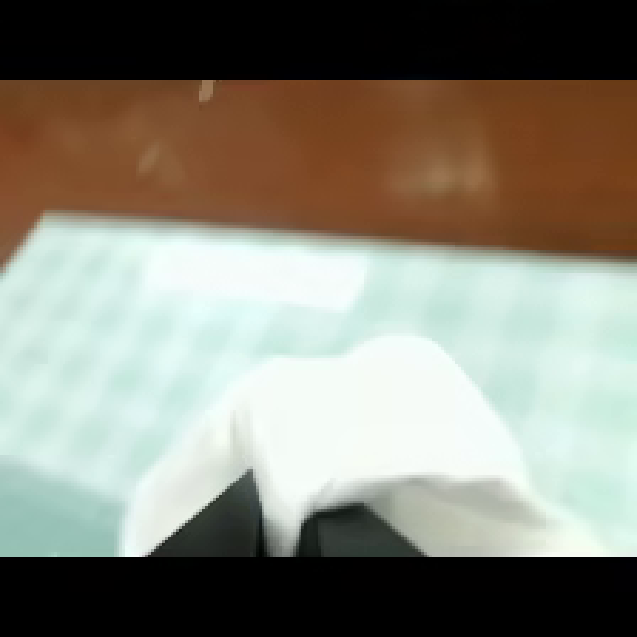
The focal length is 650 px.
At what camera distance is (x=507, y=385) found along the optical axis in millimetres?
575

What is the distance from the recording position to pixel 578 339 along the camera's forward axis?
1.907ft

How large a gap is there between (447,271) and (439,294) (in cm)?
3.0

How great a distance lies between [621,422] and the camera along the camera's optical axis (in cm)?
52.0

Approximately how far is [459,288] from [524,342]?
0.092m

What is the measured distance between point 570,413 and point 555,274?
16.1 cm

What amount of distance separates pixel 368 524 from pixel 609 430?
0.443 m

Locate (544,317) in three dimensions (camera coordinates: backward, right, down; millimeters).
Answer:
(-606, 249, -34)

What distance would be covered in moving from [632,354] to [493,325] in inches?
4.65

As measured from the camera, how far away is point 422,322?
646mm

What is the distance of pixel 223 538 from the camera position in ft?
0.453

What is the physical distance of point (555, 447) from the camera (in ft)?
1.717

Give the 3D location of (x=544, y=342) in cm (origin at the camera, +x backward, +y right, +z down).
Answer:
(-59.0, 24.2, -1.0)

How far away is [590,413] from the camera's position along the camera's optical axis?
0.534 m

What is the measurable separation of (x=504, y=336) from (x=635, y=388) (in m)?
0.116

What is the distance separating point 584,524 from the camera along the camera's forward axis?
483 millimetres

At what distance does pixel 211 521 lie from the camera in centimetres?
14.8

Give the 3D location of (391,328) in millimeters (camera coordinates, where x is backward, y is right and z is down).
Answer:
(-655, 115, -26)
